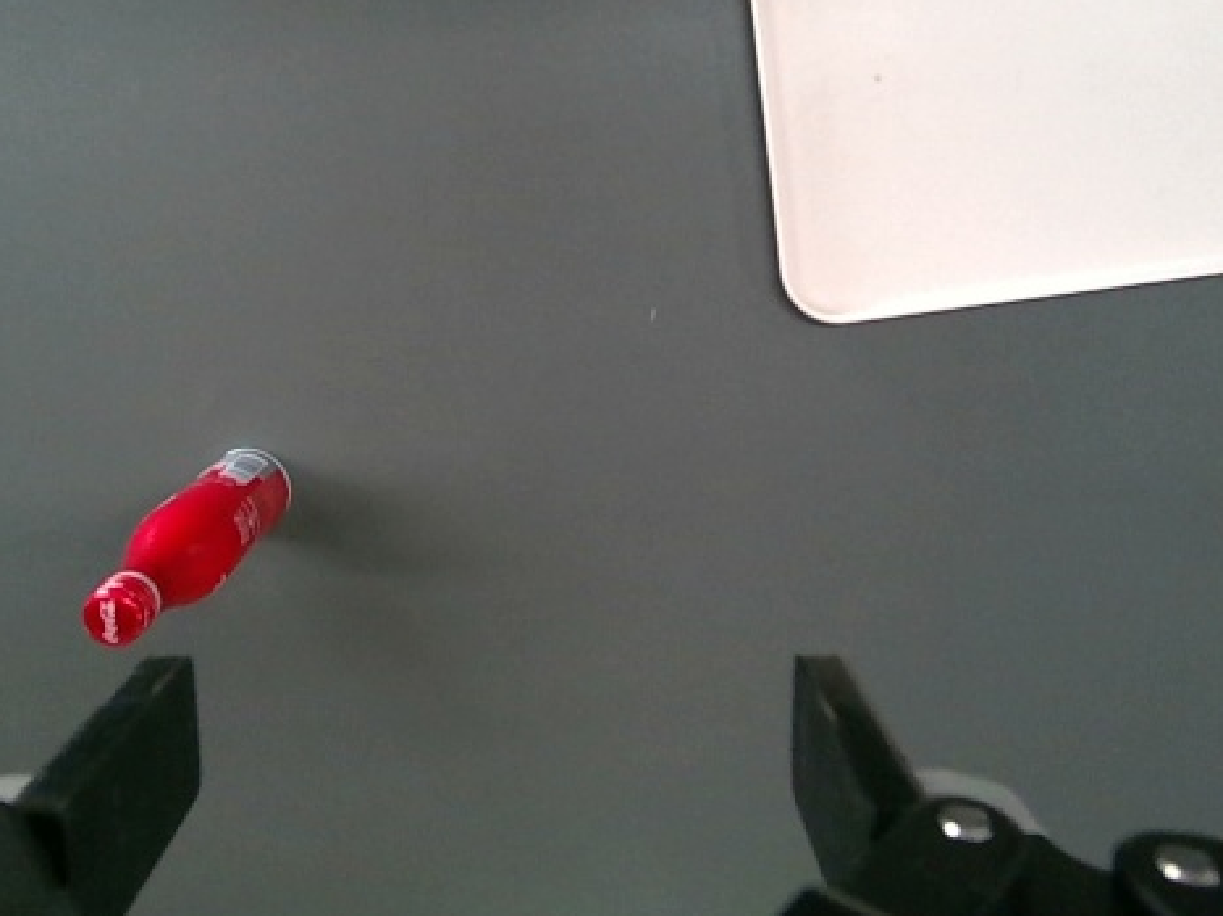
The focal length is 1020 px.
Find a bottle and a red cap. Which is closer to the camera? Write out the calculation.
Bottle: pixel (200, 534), depth: about 49.8 cm
Red cap: pixel (124, 602), depth: about 43.6 cm
Comparison: 43.6 < 49.8
Answer: red cap
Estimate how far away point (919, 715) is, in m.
0.64
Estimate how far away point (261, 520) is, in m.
0.57
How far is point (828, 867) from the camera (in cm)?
11.9
